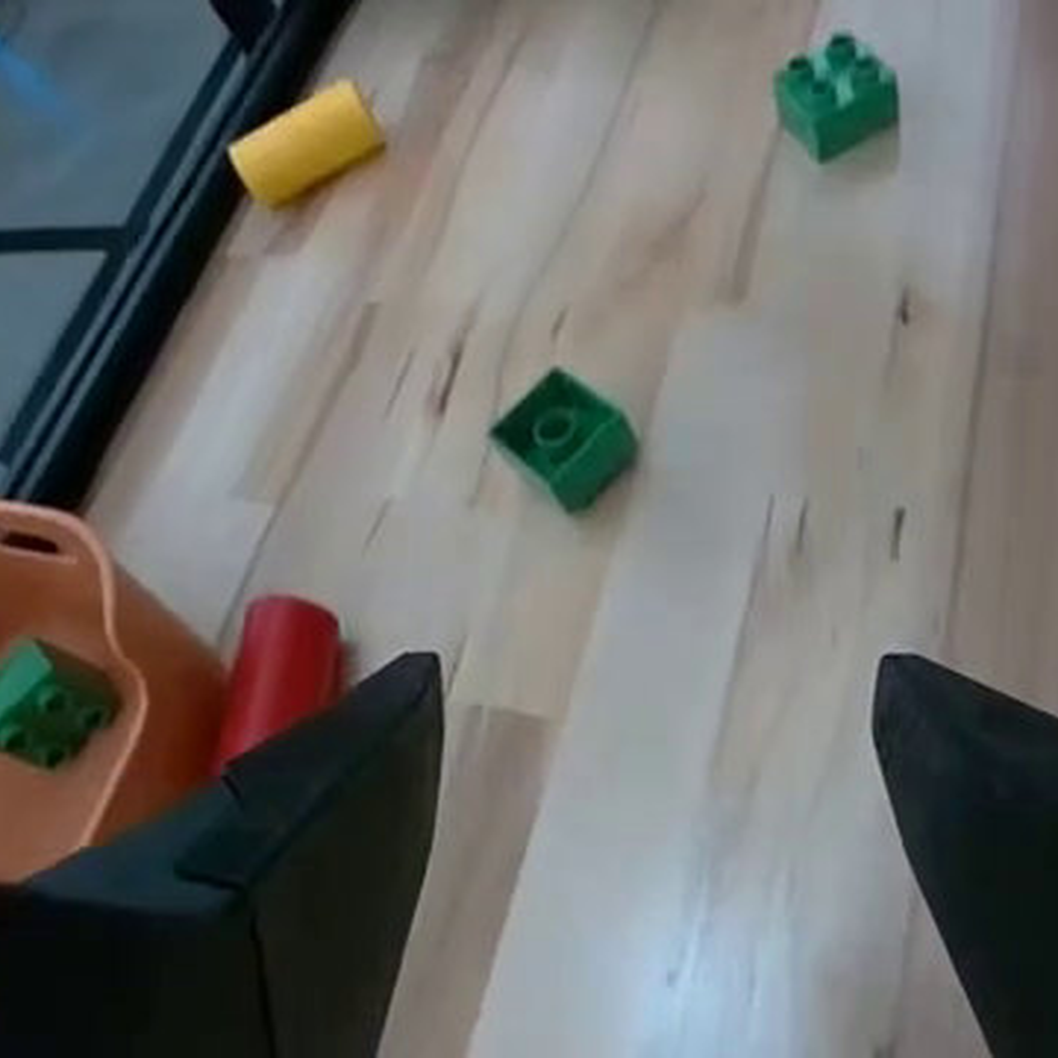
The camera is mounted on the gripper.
What's the grasp width for the small green plastic brick at (562, 430)?
3.8 centimeters.
How far is the small green plastic brick at (562, 430) from me, looking through this camera?
30.2 centimeters.
